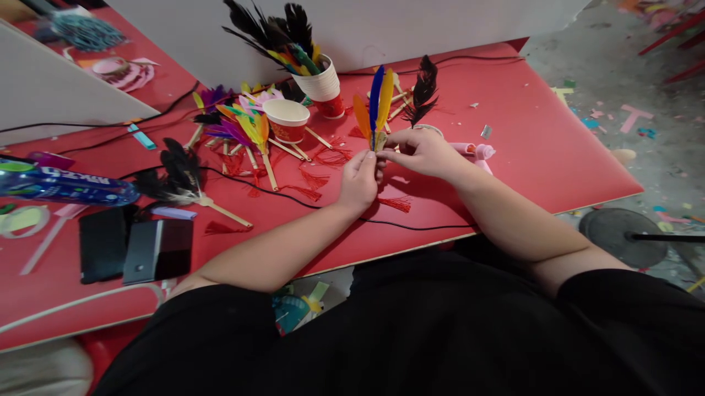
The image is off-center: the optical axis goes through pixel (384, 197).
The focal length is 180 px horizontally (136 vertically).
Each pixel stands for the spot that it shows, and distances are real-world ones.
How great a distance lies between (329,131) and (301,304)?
1072 millimetres

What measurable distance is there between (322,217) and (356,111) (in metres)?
0.202

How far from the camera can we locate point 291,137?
0.367 m

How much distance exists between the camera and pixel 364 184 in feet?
0.858

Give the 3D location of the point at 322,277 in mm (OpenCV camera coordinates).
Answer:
(-331, 571, 962)

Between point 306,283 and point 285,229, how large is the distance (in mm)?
931

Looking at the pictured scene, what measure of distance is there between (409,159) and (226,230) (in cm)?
39.0

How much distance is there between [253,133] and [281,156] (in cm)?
8.0

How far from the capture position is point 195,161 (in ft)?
1.221

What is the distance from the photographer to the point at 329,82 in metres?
0.317

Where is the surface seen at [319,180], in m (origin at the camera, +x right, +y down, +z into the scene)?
(-0.133, -0.045, 0.371)

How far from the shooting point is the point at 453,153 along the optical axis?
0.263 m

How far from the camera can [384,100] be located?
231 millimetres

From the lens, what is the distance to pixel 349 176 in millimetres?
274

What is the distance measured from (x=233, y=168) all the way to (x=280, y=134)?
0.485ft

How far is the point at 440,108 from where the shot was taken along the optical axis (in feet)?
1.345

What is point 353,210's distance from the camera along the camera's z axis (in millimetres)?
276

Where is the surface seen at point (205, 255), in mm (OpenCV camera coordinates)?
(-341, 149, 344)
